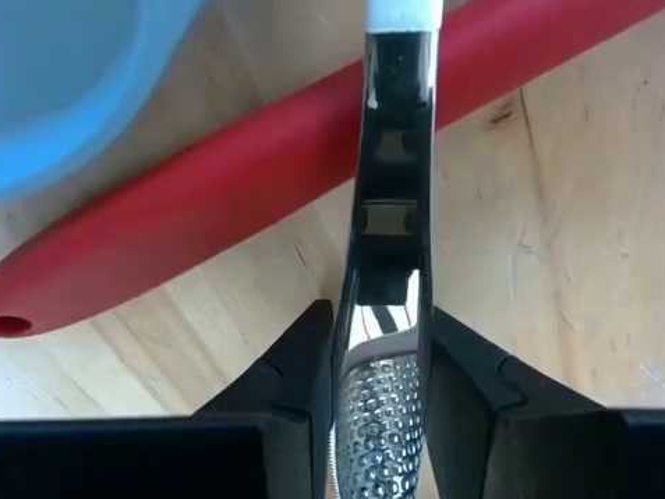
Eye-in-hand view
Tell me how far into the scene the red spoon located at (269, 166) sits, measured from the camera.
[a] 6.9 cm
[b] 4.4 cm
a
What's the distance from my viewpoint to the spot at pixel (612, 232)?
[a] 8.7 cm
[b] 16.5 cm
a
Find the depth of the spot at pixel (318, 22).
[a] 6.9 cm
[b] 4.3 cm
a
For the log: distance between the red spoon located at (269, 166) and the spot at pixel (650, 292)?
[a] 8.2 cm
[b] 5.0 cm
a
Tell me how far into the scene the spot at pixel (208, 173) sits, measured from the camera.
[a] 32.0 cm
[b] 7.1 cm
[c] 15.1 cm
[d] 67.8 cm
b
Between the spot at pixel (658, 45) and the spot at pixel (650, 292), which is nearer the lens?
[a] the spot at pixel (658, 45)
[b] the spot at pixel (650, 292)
a
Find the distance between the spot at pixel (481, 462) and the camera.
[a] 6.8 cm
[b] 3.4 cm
a
